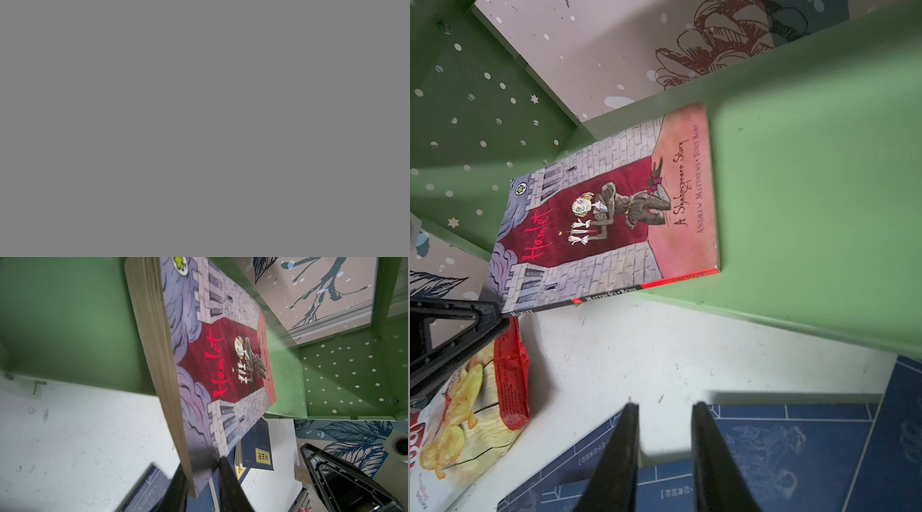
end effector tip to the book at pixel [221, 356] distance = 7.7 cm
